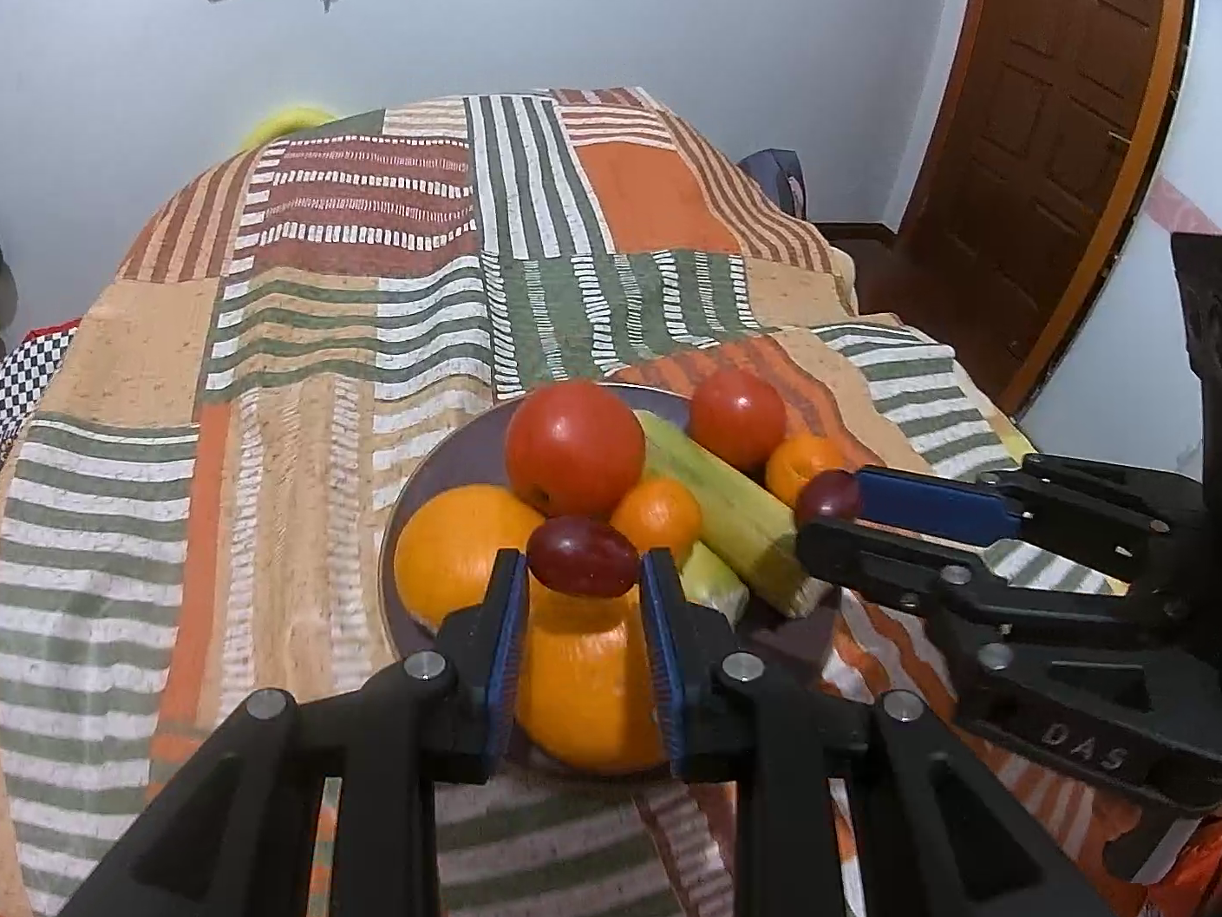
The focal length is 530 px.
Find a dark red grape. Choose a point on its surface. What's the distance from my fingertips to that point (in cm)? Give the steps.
Where the fingertips would meet: at (587, 568), depth ~ 13.1 cm
Dark red grape: at (584, 557), depth ~ 11.6 cm
Forward = object depth - fingertip depth = 11.6 - 13.1 = -1.5 cm
Right of the fingertips ~ -0.1 cm
Down from the fingertips ~ -0.7 cm
Total distance = sqrt(forward**2 + right**2 + down**2) = sqrt((-1.5)**2 + (-0.1)**2 + (-0.7)**2) = 1.7 cm
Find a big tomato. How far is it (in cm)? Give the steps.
Location: (575, 443)
Edges: (505, 446), (644, 450)
Span in pixels = sqrt((644 - 505)**2 + (450 - 446)**2) = 139 px
Physical span ~ 4.8 cm
Depth = focal length * physical span / span in pixels = 530 * 4.8 / 139 = 18.3 cm
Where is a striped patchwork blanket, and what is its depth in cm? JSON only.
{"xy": [353, 286], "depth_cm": 32.6}
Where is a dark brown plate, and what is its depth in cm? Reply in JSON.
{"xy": [473, 455], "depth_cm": 24.3}
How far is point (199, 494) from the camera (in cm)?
22.6
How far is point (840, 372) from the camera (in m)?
0.313
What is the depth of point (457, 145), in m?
0.443
